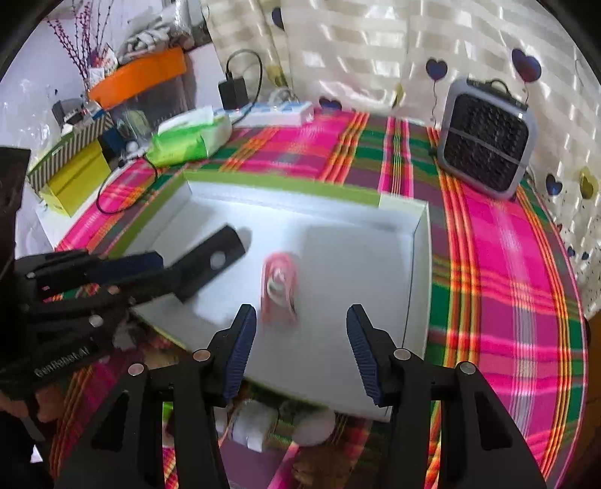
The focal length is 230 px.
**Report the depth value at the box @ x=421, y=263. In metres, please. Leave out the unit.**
0.140

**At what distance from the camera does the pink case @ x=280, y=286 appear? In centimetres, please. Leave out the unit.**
15.3

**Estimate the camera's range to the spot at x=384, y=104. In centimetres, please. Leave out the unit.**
35.4

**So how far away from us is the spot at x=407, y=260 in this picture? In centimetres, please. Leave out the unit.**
16.5

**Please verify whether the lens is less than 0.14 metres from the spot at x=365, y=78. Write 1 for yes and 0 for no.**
0

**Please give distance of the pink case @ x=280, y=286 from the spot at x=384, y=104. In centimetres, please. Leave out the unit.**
40.4

